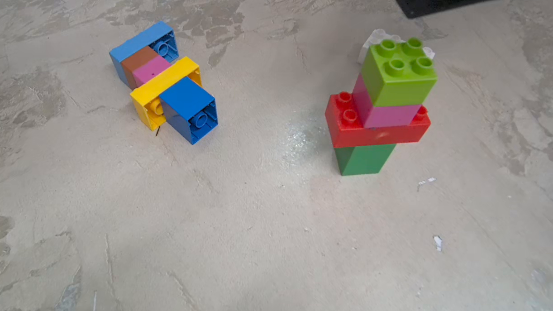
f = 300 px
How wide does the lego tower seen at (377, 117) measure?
57 mm.
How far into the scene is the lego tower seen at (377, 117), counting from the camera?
191 mm.
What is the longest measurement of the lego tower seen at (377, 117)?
95 mm.
